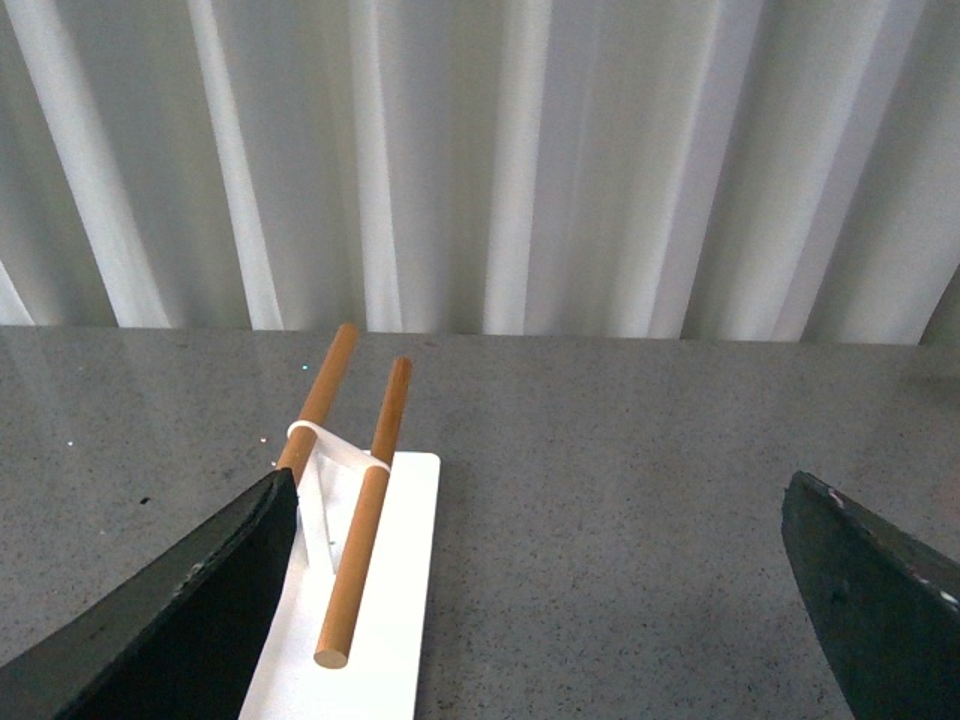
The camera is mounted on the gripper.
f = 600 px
what sideways move puts the gripper in line with the rack at pixel (377,602)?
[A] right: 0.076 m
[B] left: 0.076 m

[B] left: 0.076 m

Along the line the hand is pointing, how far ahead of the fingertips does the rack at pixel (377,602) lie?
[A] 0.026 m
[B] 0.187 m
[C] 0.050 m
[D] 0.096 m

[B] 0.187 m

